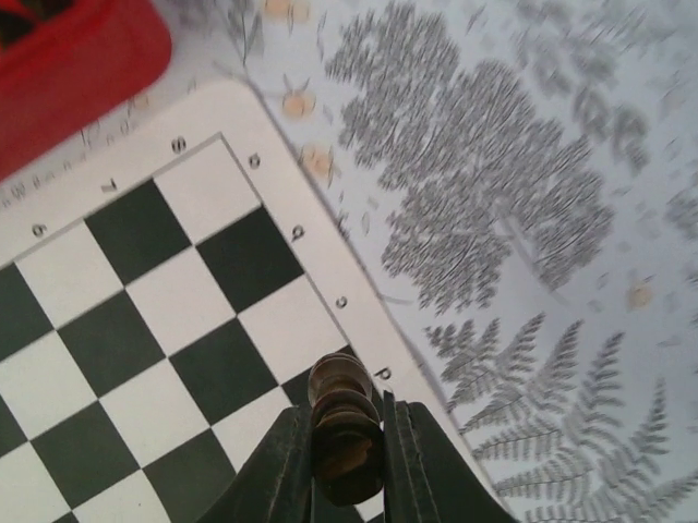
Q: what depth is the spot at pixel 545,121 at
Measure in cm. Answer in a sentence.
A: From where the picture was taken, the spot at pixel 545,121 is about 21.5 centimeters away.
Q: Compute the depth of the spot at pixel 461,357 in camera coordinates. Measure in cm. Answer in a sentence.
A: The spot at pixel 461,357 lies at roughly 21.4 centimeters from the camera.
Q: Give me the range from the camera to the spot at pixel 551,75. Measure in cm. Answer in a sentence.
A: The spot at pixel 551,75 appears at a camera distance of 21.6 centimeters.
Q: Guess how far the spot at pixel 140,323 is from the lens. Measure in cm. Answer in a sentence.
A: The distance from the camera to the spot at pixel 140,323 is 21.1 centimeters.
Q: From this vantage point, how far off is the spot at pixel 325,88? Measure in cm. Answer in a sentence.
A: The depth of the spot at pixel 325,88 is 21.4 centimeters.
